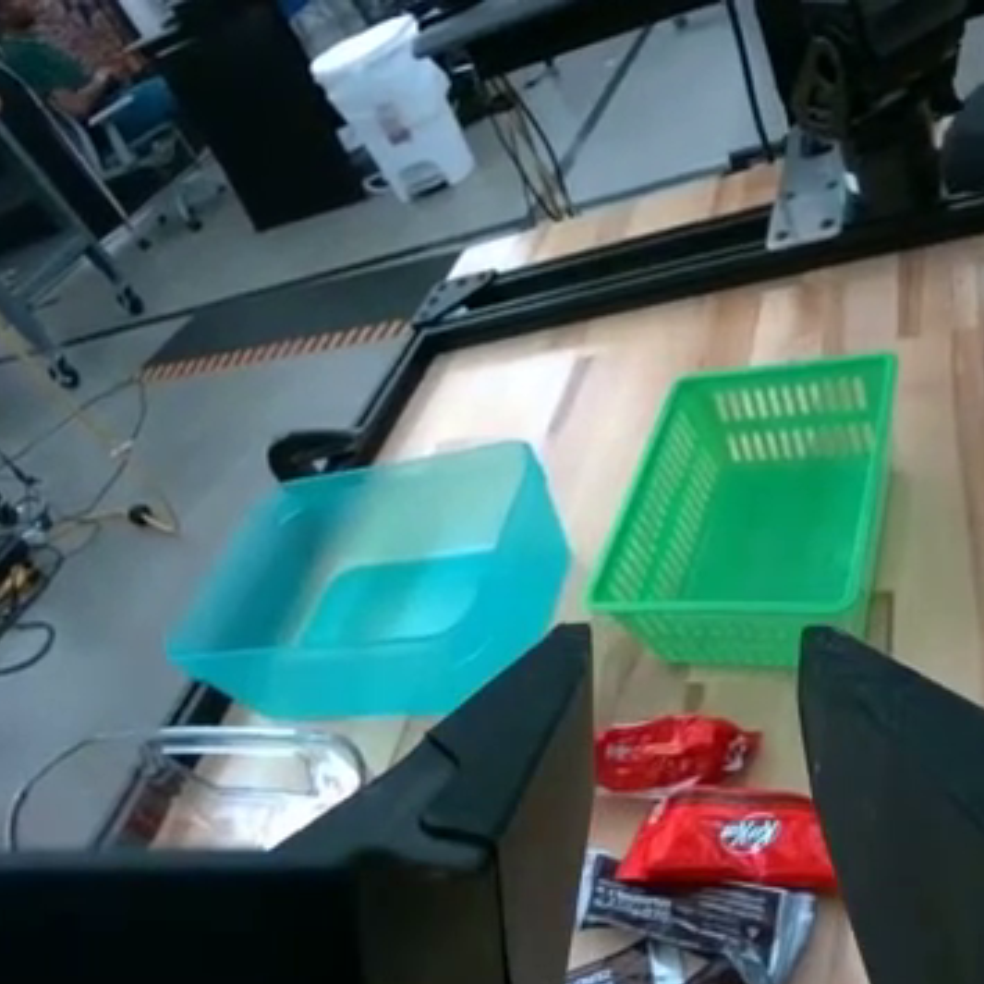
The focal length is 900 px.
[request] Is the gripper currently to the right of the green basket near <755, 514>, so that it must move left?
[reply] No
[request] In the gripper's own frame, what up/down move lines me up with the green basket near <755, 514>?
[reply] The gripper should go 101 millimeters down.
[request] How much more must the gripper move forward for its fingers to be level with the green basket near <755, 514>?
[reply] The green basket near <755, 514>: 323 millimeters.
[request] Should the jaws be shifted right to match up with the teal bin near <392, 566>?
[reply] No
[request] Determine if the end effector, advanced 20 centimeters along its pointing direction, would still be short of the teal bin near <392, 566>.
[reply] Yes
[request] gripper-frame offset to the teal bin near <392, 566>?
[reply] Go 146 millimeters left, 160 millimeters down and 393 millimeters forward.
